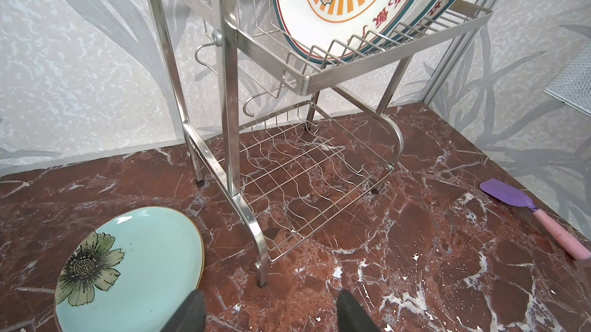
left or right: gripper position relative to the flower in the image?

right

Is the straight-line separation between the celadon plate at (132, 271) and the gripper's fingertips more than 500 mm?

no

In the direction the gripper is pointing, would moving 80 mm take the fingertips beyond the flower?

no

